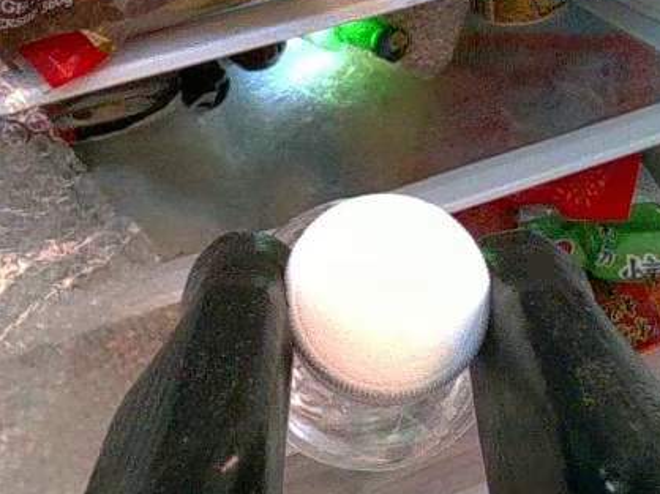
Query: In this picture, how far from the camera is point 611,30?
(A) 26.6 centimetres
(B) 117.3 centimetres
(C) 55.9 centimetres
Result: C
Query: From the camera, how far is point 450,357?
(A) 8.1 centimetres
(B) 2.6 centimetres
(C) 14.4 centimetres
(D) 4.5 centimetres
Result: A
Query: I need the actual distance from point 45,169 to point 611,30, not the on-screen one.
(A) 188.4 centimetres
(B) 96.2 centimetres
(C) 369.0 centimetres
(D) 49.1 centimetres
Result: D
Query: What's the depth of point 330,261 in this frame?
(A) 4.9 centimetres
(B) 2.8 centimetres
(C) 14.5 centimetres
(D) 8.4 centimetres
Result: D
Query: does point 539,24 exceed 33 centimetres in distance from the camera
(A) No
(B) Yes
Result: B
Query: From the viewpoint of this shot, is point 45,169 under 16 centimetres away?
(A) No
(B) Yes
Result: A
